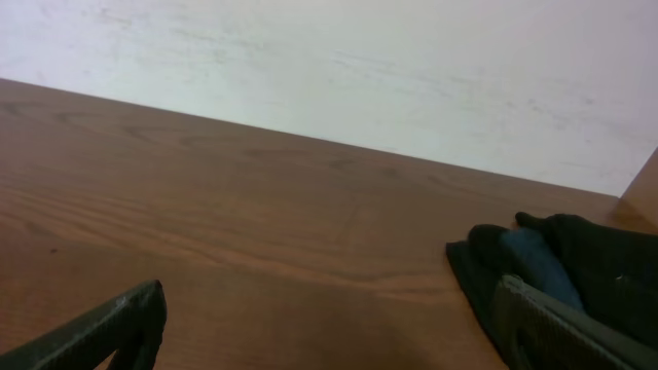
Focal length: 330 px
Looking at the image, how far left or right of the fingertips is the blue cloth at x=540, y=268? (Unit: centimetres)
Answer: Approximately 22.8 centimetres to the right.
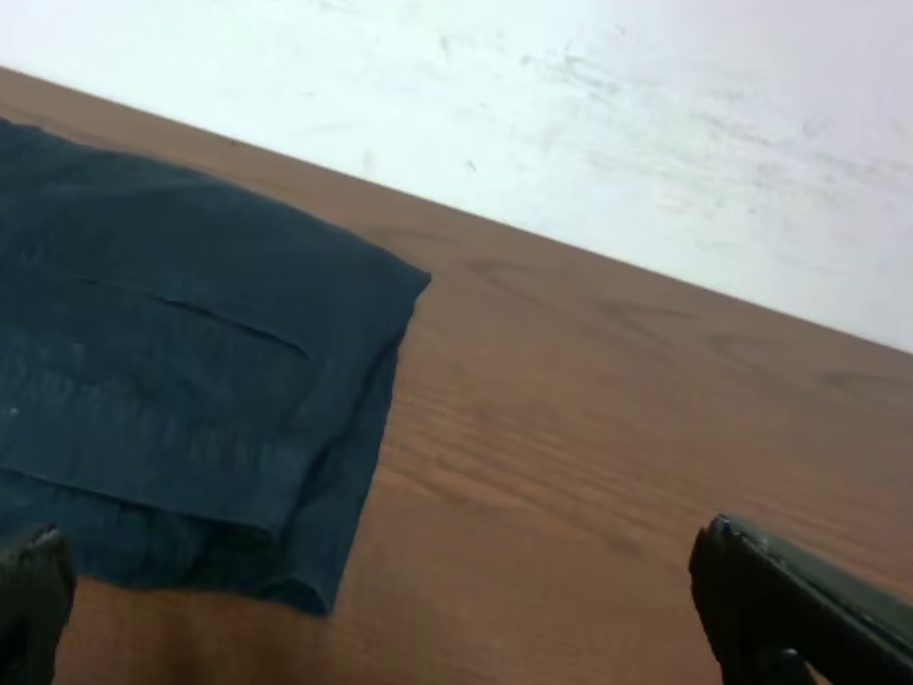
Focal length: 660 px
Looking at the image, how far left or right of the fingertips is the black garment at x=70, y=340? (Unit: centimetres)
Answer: Approximately 12.9 centimetres to the left.
